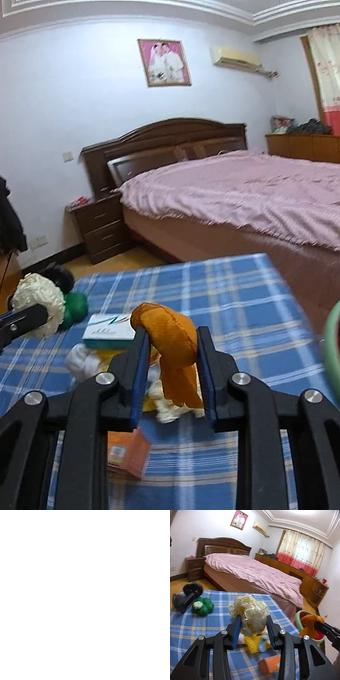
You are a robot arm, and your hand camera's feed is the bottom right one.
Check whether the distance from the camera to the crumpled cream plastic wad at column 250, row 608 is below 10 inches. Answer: Yes
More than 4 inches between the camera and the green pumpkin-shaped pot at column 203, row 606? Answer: Yes
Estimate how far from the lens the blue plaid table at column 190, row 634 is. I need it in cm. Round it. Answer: 17 centimetres
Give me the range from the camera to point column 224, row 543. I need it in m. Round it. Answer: 1.82 metres
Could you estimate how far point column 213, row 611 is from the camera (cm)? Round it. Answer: 29 centimetres
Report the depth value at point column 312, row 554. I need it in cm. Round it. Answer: 230 centimetres
